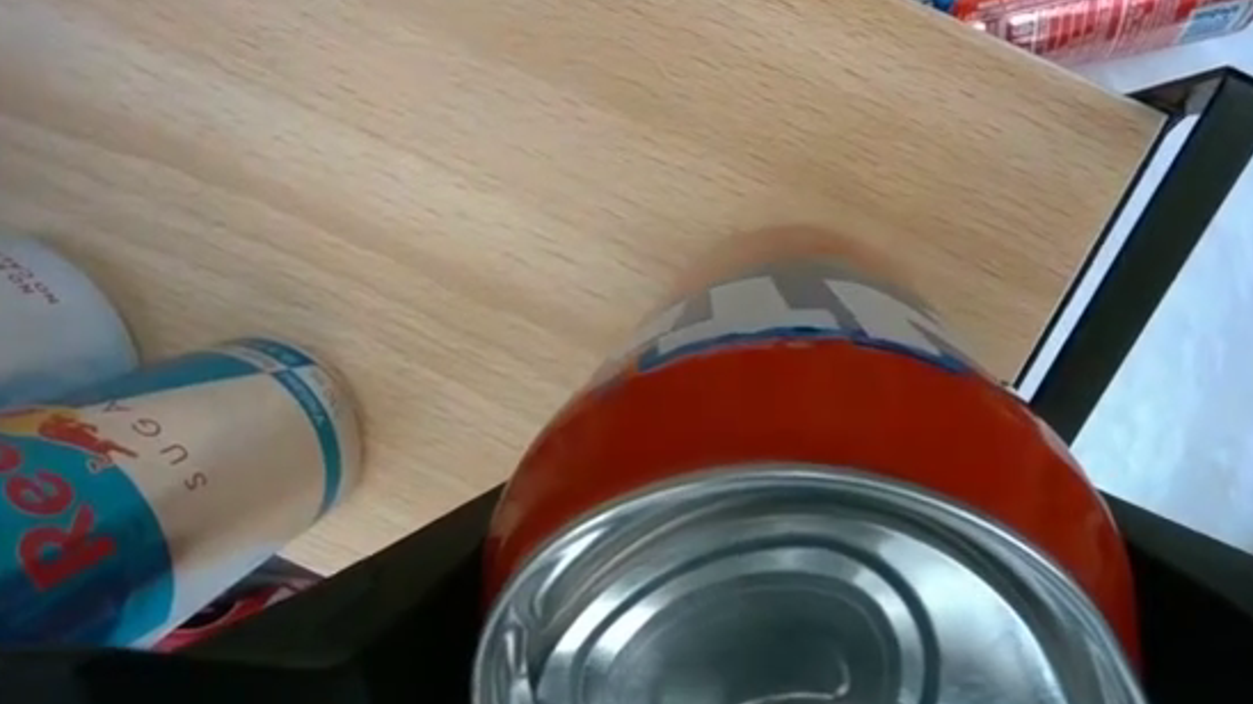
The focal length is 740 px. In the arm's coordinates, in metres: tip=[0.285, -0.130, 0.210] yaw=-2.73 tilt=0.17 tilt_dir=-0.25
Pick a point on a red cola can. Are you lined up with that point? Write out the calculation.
Red cola can: pixel (805, 561)
Going straight down, the gripper lands at: (776, 499)
Error right in the image ≈ 0.005 m
Error up in the image ≈ 0.013 m (measured parallel to the ground, though from here the point appears below the landing spot)
Image right, in the arm's axes = (cos(yaw), sin(yaw)) = (cos(-2.73), sin(-2.73)) = (-0.916, -0.400)
Image up, in the arm's axes = (-sin(yaw), cos(yaw)) = (0.400, -0.916)
Move = error right × image right + error up × image up = 0.005 × (-0.916, -0.400) + 0.013 × (0.400, -0.916) = (0.001, -0.014) m
Target = tip + move = (0.285, -0.130) + (0.001, -0.014) = (0.286, -0.144) m
Distance to move = √(0.001² + (-0.014)²) = 0.014 m
Lined up (within 0.02 m)? 0.014 < 0.02, so yes
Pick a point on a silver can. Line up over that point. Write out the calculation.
Silver can: pixel (785, 618)
Going straight down, the gripper lands at: (776, 499)
Error right in the image ≈ 0.003 m
Error up in the image ≈ 0.007 m (measured parallel to the ground, though from here the point appears below the landing spot)
Image right, in the arm's axes = (cos(yaw), sin(yaw)) = (cos(-2.73), sin(-2.73)) = (-0.916, -0.400)
Image up, in the arm's axes = (-sin(yaw), cos(yaw)) = (0.400, -0.916)
Move = error right × image right + error up × image up = 0.003 × (-0.916, -0.400) + 0.007 × (0.400, -0.916) = (0.000, -0.008) m
Target = tip + move = (0.285, -0.130) + (0.000, -0.008) = (0.285, -0.138) m
Distance to move = √(0.000² + (-0.008)²) = 0.008 m
Already lined up (within 0.02 m)? 0.008 < 0.02, so yes
